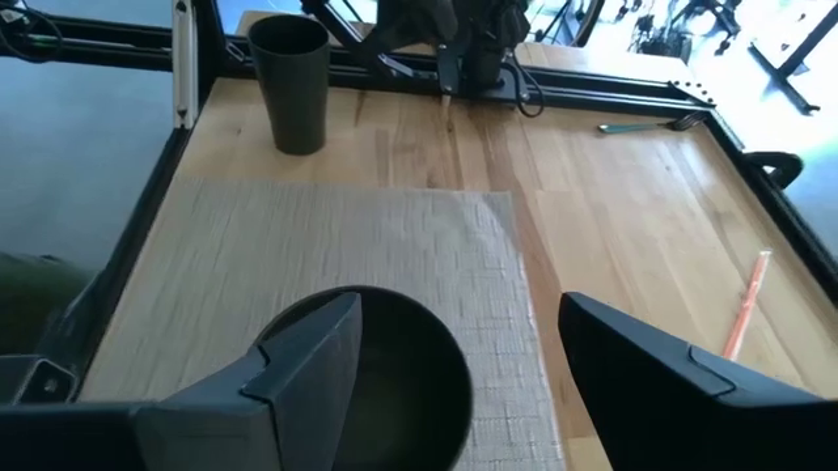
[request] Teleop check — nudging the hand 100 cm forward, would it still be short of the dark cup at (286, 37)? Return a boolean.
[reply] false
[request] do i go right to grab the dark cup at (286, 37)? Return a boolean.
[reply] false
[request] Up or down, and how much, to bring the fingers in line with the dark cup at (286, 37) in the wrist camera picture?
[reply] 9.8 cm up
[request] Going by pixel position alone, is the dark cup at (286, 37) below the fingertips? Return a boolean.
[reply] false
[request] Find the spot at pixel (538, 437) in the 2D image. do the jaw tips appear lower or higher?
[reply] higher
